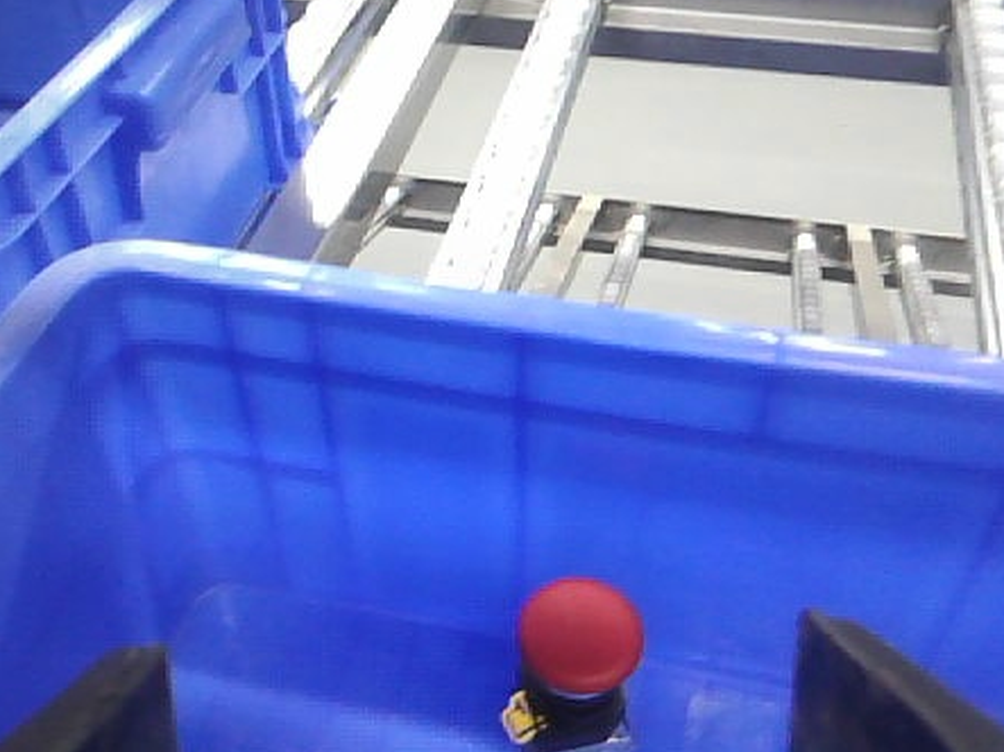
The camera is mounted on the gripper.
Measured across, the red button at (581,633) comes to 3.6 cm.
